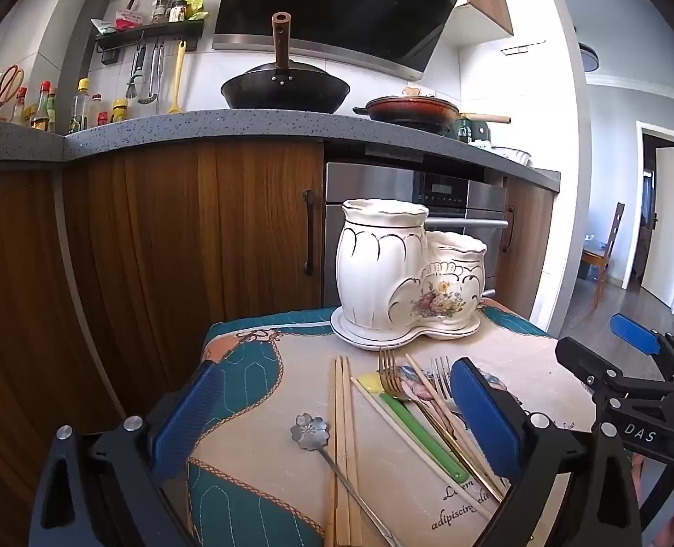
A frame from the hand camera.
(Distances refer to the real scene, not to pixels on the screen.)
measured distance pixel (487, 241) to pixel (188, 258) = 76.0 centimetres
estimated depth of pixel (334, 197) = 50.2 centimetres
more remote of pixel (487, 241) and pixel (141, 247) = pixel (487, 241)
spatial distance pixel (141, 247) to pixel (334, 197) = 34.6 centimetres
